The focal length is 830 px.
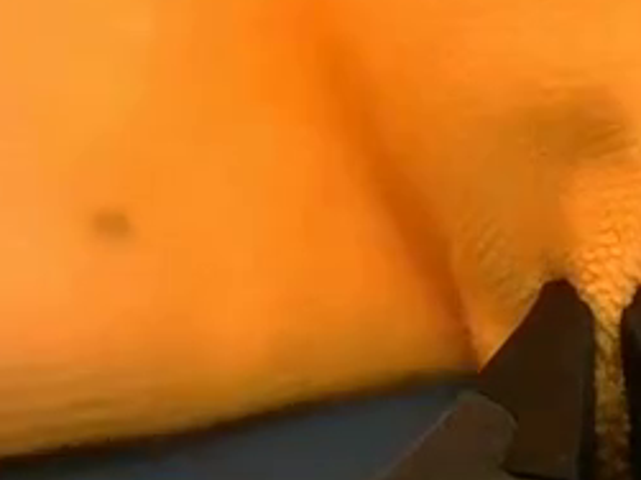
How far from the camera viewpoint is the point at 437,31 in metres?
0.109

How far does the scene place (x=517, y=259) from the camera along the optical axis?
0.352ft

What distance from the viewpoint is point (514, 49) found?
0.344 ft

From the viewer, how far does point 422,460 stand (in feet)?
0.211

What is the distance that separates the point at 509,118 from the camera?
105 millimetres

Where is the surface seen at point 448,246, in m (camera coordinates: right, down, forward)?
(0.018, 0.001, 0.115)

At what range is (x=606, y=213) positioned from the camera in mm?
101

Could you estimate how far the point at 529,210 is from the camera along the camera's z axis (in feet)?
0.345

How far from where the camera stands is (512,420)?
0.225 feet

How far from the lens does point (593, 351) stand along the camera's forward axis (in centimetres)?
8.3
